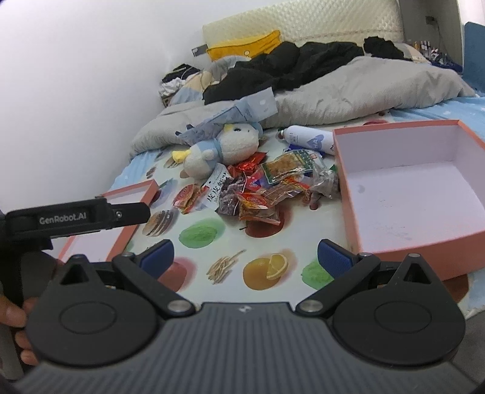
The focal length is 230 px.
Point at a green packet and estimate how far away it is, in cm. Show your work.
Position in the image: (293, 161)
Opposite edges: (264, 173), (311, 157)
Apparent size = √((311 - 264)² + (173 - 157)²) = 50 px
Actual size ≈ 12.4 cm
Distance from the camera = focal length · actual size / apparent size = 230 · 12.4 / 50 = 57.0 cm
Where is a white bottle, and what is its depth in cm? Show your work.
Position in the image: (305, 137)
Opposite edges: (304, 147), (310, 127)
Apparent size = √((310 - 304)² + (147 - 127)²) = 21 px
Actual size ≈ 5.6 cm
Distance from the camera = focal length · actual size / apparent size = 230 · 5.6 / 21 = 61.3 cm
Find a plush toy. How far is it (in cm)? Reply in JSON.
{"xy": [238, 141], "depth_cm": 59.4}
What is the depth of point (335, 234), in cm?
38.1
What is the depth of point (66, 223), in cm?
11.6
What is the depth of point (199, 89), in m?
1.39
